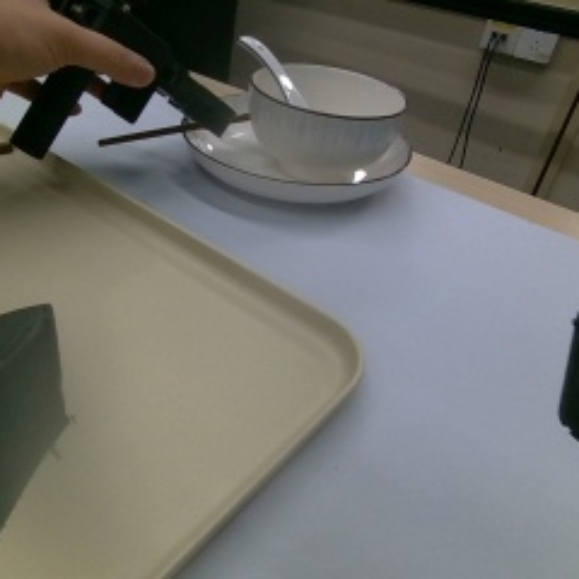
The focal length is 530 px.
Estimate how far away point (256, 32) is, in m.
1.675
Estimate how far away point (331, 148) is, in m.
0.349
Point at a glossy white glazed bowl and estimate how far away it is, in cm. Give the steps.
Position in the image: (324, 138)
Opposite edges: (252, 120), (399, 120)
Size in pixels = 399 − 252 = 147 px
True size ≈ 10.0 cm
Distance from the camera = focal length × true size ÷ size in pixels = 530 × 10.0 ÷ 147 = 36.1 cm
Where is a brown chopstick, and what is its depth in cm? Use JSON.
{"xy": [160, 133], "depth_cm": 42.6}
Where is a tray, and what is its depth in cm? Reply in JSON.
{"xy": [213, 367], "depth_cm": 24.5}
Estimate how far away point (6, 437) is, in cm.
7.1
